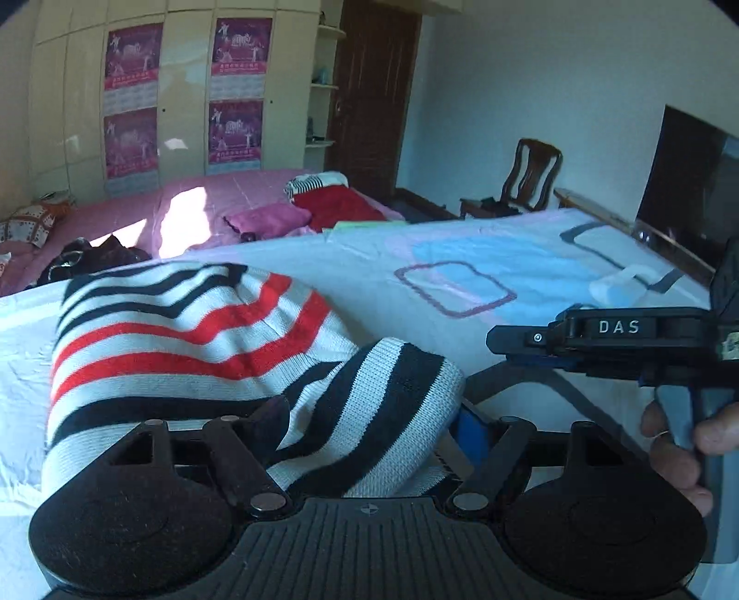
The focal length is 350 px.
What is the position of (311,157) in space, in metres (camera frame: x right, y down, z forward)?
(-0.508, -1.385, 2.707)

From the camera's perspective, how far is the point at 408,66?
8.901 feet

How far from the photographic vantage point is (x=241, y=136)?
6.807 feet

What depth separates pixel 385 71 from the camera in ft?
8.696

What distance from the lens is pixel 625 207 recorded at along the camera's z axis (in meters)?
1.651

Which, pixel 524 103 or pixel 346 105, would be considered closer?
pixel 524 103

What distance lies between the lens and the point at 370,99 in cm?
278.2

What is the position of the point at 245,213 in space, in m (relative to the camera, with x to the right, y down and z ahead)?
(-0.452, -0.381, 1.152)

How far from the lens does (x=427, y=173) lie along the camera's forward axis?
3.152 m

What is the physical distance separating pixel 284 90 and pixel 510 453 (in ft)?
8.649

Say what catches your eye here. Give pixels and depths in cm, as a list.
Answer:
- bedsheet (484, 240): 57.7 cm

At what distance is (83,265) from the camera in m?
0.636

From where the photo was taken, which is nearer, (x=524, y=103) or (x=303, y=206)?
(x=303, y=206)

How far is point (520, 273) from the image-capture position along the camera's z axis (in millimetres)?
490

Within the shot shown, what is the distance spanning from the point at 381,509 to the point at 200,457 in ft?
0.171

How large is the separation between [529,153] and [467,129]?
69.4 cm

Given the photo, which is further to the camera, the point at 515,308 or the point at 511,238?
the point at 511,238

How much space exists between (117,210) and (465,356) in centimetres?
180.3
